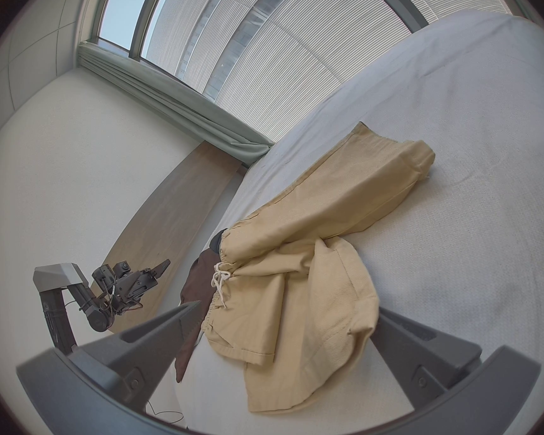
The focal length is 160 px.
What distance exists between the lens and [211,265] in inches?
19.69

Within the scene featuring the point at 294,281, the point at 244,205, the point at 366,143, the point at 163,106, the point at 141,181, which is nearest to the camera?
the point at 294,281

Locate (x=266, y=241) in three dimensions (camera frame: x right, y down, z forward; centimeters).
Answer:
(-0.8, 3.6, 24.7)

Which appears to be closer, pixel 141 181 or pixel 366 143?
pixel 366 143

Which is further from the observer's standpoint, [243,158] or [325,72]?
[243,158]

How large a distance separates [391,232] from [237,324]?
27.2 centimetres

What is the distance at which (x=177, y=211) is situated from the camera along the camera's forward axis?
0.972m

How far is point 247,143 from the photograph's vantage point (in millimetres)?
1202

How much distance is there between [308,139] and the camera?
1.805ft

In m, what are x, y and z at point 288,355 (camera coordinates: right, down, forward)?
(0.018, 0.156, 0.150)

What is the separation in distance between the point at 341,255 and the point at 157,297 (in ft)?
3.238

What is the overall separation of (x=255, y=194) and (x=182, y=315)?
23.54 inches

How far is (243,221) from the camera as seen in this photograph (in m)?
0.497

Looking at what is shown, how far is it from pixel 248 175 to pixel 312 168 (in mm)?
887

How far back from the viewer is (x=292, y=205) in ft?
1.132

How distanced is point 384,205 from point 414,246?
0.049 meters

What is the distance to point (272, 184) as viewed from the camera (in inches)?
22.14

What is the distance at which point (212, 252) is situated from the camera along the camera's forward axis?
548 mm

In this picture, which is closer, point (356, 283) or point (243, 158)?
point (356, 283)

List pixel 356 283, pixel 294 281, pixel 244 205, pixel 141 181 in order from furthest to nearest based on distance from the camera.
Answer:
1. pixel 141 181
2. pixel 244 205
3. pixel 294 281
4. pixel 356 283

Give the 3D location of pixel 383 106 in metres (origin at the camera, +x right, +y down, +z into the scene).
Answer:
(0.236, -0.238, 0.265)

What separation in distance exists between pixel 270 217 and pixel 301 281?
21.5cm

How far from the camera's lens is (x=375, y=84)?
360 millimetres
